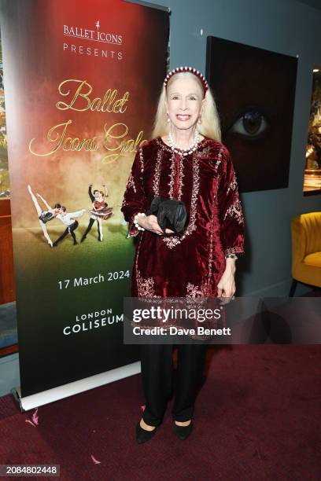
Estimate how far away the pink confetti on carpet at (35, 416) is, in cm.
224.6
